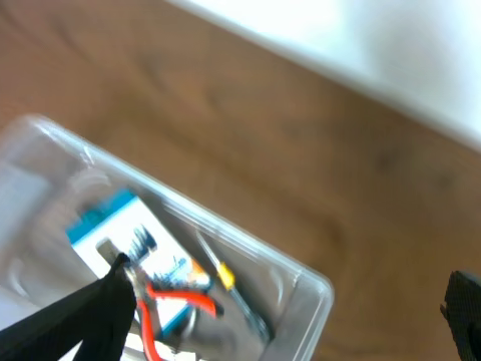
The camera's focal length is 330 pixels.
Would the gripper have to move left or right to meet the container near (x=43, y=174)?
Left.
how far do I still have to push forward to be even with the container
Roughly 25 cm.
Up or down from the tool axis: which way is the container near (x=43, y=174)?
Down.
